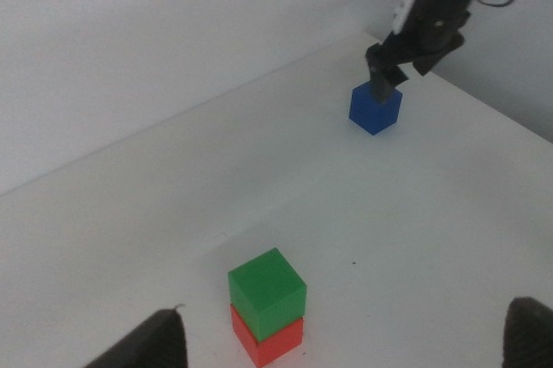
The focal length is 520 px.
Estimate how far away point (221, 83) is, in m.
0.783
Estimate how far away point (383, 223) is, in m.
0.641
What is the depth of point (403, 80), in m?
0.600
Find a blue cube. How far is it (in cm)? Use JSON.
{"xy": [371, 115], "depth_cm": 72.7}
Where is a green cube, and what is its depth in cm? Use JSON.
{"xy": [266, 284], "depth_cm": 44.2}
